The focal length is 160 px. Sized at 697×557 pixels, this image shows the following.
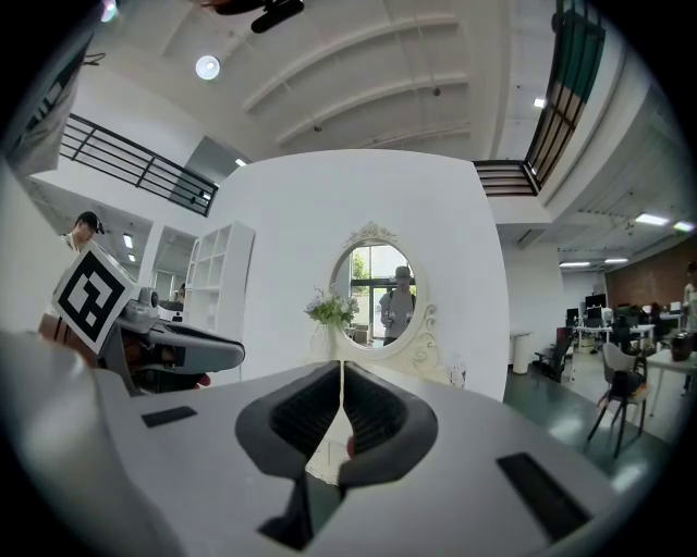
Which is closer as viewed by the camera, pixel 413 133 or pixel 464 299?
pixel 464 299

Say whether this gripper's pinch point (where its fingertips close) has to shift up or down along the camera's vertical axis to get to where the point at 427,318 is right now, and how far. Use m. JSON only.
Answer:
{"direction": "down", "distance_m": 0.108}

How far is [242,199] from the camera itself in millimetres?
1648

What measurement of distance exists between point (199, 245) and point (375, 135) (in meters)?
4.838

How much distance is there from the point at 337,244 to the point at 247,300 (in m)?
0.882

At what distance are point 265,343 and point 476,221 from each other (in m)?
1.476

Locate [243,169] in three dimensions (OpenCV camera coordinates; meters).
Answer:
(-1.528, -1.679, 1.936)

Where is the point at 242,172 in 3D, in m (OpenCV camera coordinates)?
(-1.514, -1.599, 1.910)

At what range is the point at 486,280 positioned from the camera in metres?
0.621

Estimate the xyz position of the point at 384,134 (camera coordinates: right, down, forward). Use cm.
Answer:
(105.2, -402.4, 354.6)

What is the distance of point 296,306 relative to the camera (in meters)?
0.988

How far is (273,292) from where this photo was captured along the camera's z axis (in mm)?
1102

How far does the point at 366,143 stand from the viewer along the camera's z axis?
3.813m

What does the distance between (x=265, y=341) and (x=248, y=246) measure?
2.796ft

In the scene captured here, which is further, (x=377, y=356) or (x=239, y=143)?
(x=239, y=143)

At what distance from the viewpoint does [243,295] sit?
4.221ft

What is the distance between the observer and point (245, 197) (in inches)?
63.92

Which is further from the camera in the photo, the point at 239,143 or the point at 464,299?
the point at 239,143

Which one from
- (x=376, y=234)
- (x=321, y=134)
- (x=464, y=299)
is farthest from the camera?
(x=321, y=134)

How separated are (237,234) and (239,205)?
0.686 meters

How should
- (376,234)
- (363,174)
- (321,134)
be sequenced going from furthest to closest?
(321,134), (363,174), (376,234)

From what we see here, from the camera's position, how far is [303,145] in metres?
3.711

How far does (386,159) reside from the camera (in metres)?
0.944

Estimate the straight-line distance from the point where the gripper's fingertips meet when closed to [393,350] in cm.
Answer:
69.0

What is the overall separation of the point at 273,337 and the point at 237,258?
2.539 ft

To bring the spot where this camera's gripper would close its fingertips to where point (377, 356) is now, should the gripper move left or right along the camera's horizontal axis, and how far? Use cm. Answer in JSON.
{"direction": "right", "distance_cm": 15.2}

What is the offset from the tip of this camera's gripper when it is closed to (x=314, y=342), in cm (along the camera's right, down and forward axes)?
(-16.7, 27.5, 75.1)
